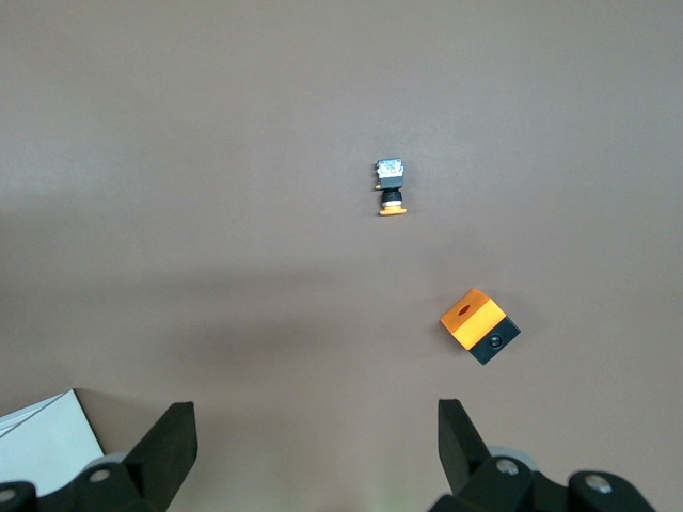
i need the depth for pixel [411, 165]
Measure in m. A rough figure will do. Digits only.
0.60
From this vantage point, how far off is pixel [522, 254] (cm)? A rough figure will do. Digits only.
62
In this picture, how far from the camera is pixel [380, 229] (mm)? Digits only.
615
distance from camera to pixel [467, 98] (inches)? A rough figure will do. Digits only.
23
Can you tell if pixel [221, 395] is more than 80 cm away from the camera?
No.
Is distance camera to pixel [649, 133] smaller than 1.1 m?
Yes.
